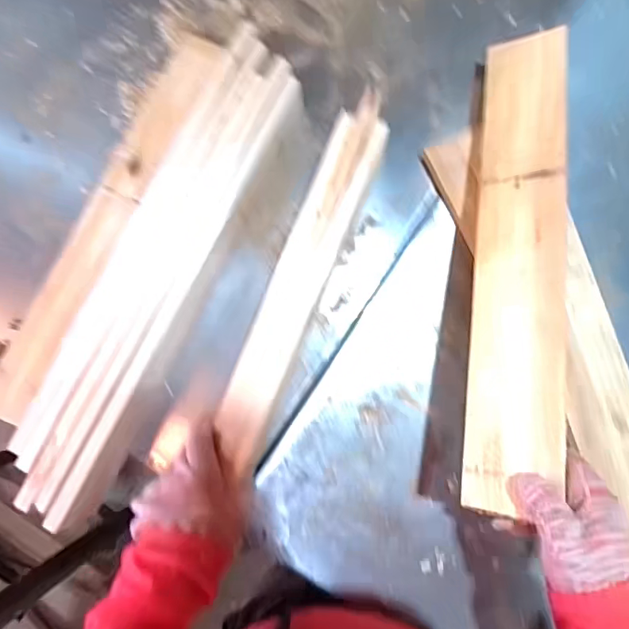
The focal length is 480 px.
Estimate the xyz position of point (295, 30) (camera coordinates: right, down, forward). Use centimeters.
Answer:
(-2.4, -34.7, 58.1)

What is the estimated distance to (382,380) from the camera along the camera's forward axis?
1.755ft

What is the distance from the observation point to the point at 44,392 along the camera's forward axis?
45.9 centimetres

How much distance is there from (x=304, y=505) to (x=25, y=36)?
2.137ft

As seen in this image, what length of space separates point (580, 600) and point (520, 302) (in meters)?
0.233

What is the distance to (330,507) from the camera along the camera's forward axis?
1.704 ft

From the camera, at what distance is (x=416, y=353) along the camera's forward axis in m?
0.540

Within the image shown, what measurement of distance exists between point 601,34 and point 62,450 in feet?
2.422

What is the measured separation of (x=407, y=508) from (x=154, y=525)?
262 mm

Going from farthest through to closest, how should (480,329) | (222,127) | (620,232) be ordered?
1. (620,232)
2. (222,127)
3. (480,329)

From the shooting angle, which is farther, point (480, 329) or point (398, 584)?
point (398, 584)

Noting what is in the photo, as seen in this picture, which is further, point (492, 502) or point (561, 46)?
point (561, 46)

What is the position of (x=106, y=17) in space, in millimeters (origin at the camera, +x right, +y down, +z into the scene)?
(-259, -370, 592)

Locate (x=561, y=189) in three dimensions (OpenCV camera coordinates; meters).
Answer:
(0.232, -0.117, 0.446)

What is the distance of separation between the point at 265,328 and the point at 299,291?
0.047 metres

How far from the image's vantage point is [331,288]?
1.768 feet

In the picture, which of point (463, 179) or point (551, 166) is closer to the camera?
point (551, 166)

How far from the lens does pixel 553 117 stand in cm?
47.0

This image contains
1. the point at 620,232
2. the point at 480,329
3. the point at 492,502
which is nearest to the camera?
the point at 492,502

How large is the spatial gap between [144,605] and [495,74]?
598 mm

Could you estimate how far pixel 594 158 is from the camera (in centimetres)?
55.3

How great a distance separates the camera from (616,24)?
55.4cm

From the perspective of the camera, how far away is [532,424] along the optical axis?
40.3cm
